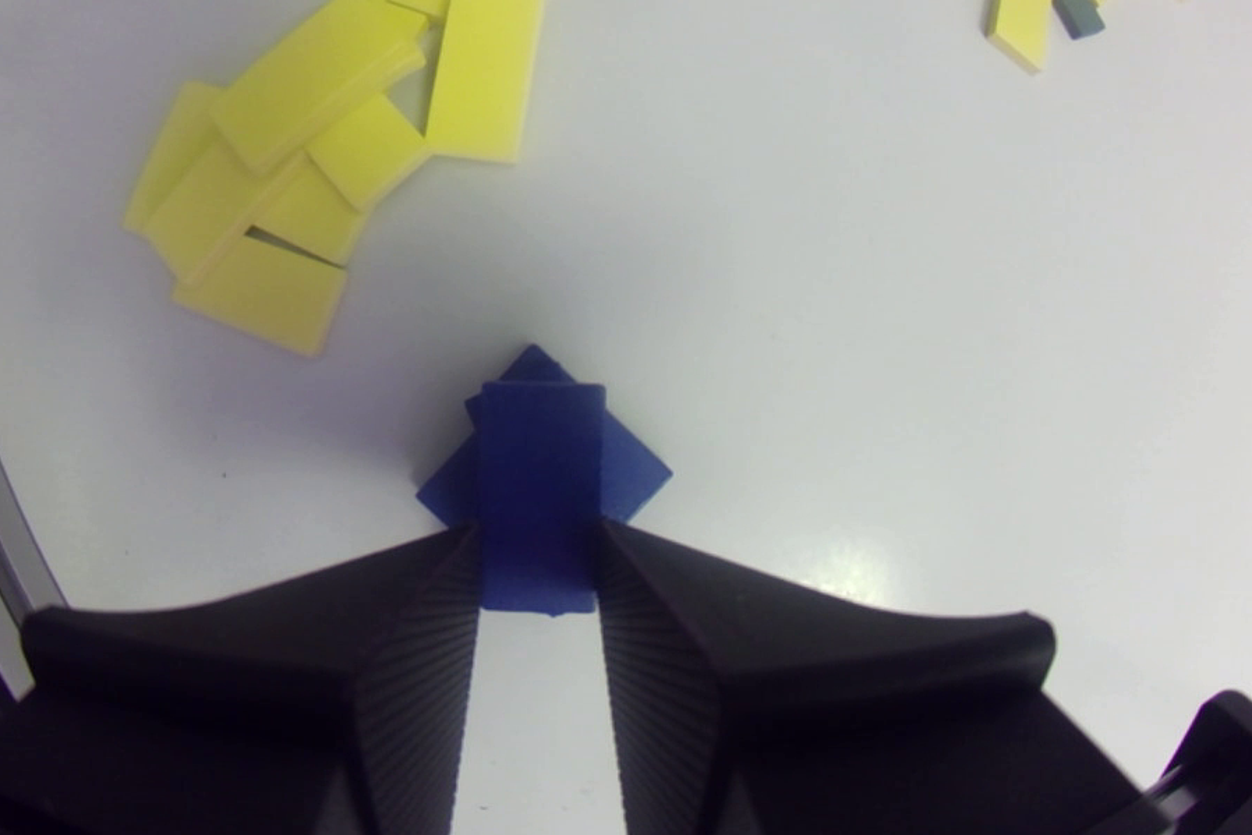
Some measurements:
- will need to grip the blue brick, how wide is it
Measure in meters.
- approximately 0.025 m
